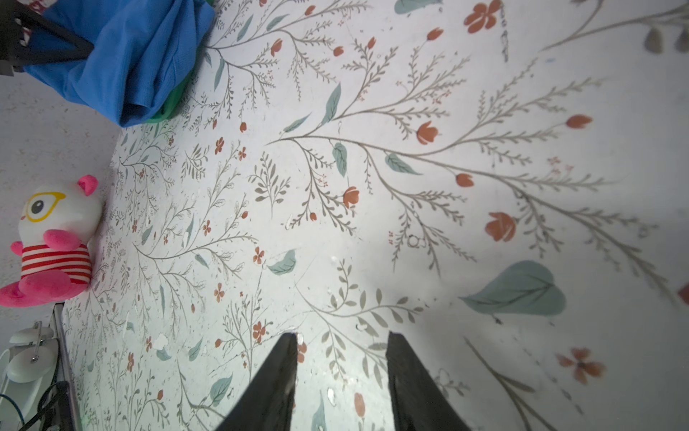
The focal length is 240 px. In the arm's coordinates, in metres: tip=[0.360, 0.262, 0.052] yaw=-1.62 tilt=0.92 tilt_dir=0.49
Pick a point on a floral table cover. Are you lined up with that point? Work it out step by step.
Floral table cover: at (417, 168)
Spot straight below the gripper: (378, 332)
Offset right in the picture ≈ 0.028 m
Offset up in the picture ≈ 0.076 m
Picture right, in the arm's axes = (cos(yaw), sin(yaw)) = (cos(-1.62), sin(-1.62)) = (-0.049, -0.999)
Picture up, in the arm's axes = (-sin(yaw), cos(yaw)) = (0.999, -0.049)
Move = offset right * picture right + offset up * picture up = 0.028 * (-0.049, -0.999) + 0.076 * (0.999, -0.049) = (0.075, -0.032) m
New position = tip + move = (0.360, 0.262) + (0.075, -0.032) = (0.435, 0.230) m
Distance to move = sqrt(0.075^2 + (-0.032)^2) = 0.082 m
Lined up (within 0.02 m)? 0.082 >= 0.02, so no
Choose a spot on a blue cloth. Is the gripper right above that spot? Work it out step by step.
Blue cloth: at (144, 36)
Spot straight below the gripper: (378, 332)
Offset right in the picture ≈ -0.237 m
Offset up in the picture ≈ 0.272 m
Picture right, in the arm's axes = (cos(yaw), sin(yaw)) = (cos(-1.62), sin(-1.62)) = (-0.049, -0.999)
Picture up, in the arm's axes = (-sin(yaw), cos(yaw)) = (0.999, -0.049)
Move = offset right * picture right + offset up * picture up = -0.237 * (-0.049, -0.999) + 0.272 * (0.999, -0.049) = (0.283, 0.223) m
New position = tip + move = (0.360, 0.262) + (0.283, 0.223) = (0.643, 0.485) m
Distance to move = sqrt(0.283^2 + 0.223^2) = 0.360 m
Lined up (within 0.02 m)? 0.360 >= 0.02, so no
